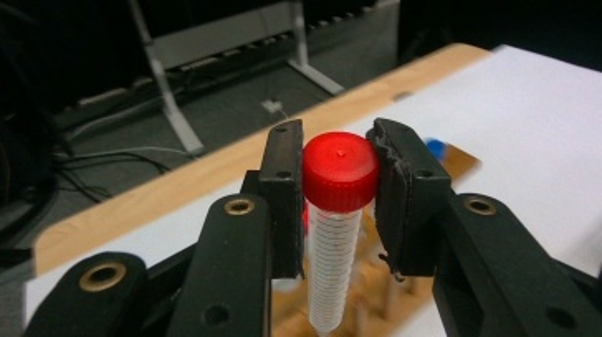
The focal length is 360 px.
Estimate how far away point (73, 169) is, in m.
1.533
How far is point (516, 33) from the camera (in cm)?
114.1
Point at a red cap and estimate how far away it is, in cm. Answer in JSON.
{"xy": [339, 164], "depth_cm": 9.6}
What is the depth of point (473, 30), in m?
1.309
